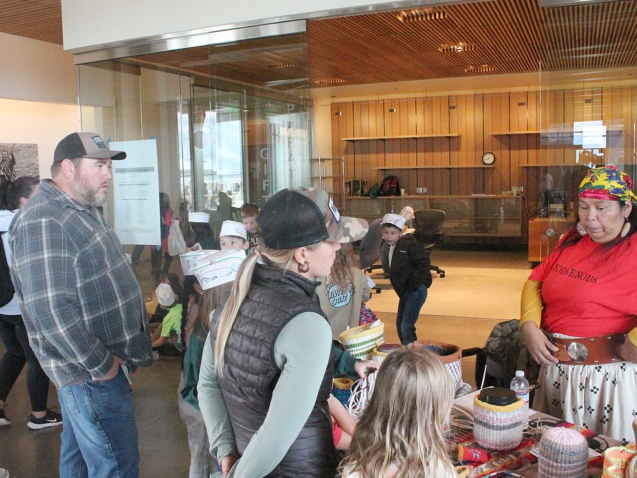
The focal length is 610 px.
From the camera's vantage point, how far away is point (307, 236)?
61.3 inches

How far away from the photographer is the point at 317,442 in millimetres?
1601

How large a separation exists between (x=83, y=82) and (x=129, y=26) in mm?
704

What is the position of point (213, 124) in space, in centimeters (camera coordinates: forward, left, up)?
(467, 80, 87)

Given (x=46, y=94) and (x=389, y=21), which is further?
(x=46, y=94)

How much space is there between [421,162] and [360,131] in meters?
1.58

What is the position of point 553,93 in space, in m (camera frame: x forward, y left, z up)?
(4.55, -1.74, 1.08)

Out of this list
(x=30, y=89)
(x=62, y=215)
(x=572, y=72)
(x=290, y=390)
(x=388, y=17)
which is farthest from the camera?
(x=30, y=89)

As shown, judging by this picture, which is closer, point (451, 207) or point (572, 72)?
point (572, 72)

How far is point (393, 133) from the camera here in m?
14.0

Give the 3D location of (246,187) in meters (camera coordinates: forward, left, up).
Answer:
(4.64, 0.54, 0.39)

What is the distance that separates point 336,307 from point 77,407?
5.50ft

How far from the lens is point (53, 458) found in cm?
376

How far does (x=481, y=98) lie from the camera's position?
1328 centimetres

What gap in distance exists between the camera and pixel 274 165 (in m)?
4.62

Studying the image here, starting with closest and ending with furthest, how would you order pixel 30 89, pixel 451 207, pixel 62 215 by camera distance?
1. pixel 62 215
2. pixel 30 89
3. pixel 451 207

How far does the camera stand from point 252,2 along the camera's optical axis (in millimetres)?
4216

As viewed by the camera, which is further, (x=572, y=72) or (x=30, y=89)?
(x=30, y=89)

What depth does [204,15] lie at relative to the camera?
4.38 m

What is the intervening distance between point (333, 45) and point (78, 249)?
4751mm

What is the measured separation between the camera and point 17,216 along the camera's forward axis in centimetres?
251

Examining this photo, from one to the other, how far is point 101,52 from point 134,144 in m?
0.78

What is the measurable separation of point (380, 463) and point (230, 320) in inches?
20.1
